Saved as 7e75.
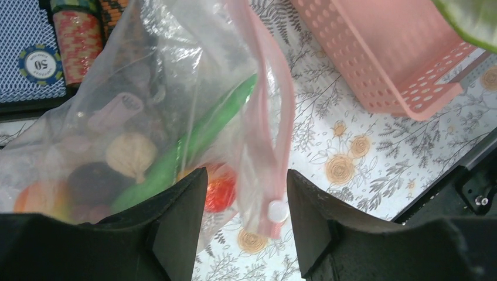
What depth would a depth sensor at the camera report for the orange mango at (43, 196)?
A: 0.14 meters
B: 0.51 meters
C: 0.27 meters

C

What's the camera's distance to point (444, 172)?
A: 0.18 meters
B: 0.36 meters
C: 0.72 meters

B

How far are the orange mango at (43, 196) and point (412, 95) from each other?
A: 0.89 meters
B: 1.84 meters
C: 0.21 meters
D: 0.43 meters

D

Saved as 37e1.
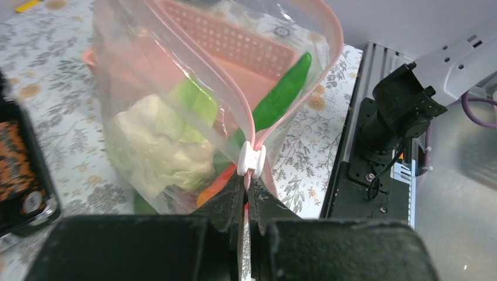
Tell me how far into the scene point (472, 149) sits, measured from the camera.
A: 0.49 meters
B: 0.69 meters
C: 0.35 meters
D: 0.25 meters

A

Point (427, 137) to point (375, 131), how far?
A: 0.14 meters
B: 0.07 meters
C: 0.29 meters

A

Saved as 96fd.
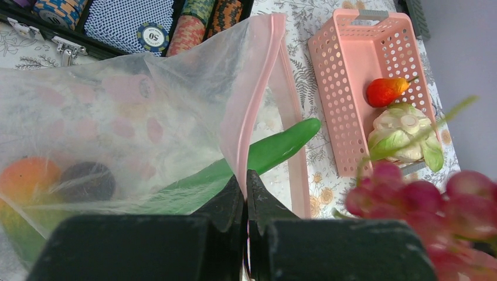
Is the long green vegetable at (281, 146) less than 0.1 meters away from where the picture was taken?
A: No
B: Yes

A

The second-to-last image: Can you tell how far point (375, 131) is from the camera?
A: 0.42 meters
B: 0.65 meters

A

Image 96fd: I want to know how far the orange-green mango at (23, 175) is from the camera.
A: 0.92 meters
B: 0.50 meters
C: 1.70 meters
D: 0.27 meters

D

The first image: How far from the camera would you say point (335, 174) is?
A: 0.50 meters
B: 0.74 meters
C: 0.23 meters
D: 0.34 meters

D

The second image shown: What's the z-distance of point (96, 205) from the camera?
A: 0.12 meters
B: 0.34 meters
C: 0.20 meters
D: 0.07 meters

B

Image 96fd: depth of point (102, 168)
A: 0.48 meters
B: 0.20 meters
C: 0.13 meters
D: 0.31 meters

D

